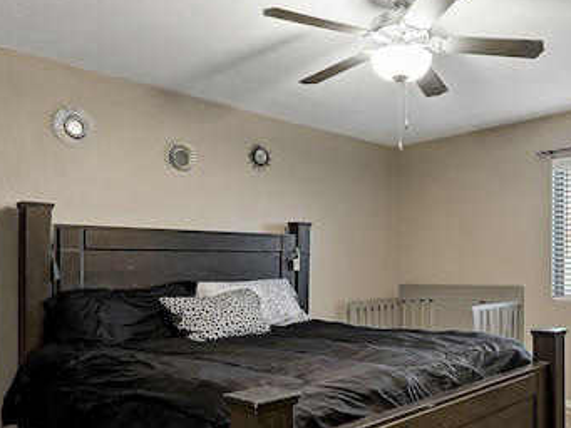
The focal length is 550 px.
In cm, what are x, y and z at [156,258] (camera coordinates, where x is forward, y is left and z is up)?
(371, 81, -30)

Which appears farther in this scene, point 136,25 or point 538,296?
point 538,296

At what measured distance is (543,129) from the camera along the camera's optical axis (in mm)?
4244

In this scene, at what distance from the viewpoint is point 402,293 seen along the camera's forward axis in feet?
17.5

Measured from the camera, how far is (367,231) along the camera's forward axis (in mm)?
5175

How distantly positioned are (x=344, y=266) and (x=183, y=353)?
253cm

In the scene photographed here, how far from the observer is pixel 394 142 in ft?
17.4

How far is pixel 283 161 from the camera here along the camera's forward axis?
4.61m

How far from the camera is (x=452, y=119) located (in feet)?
14.5

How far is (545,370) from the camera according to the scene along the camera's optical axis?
104 inches

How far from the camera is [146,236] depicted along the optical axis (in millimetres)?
3684

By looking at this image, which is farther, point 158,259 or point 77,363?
point 158,259

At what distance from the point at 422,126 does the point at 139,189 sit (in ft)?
7.78

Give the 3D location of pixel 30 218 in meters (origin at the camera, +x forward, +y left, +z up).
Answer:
(3.23, 1.34, -0.04)

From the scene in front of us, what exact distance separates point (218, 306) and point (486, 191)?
2.65 metres

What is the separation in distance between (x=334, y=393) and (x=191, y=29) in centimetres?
203

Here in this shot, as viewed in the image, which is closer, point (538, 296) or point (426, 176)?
point (538, 296)

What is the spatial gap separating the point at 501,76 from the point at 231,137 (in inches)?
78.9

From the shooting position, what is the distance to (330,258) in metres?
4.85

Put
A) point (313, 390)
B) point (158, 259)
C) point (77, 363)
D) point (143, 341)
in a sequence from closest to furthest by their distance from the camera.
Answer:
1. point (313, 390)
2. point (77, 363)
3. point (143, 341)
4. point (158, 259)

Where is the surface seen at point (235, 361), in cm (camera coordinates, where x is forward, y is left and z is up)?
(238, 21, -64)

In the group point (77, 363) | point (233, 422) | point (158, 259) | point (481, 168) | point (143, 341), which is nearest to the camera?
point (233, 422)

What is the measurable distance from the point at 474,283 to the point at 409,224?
0.95 m
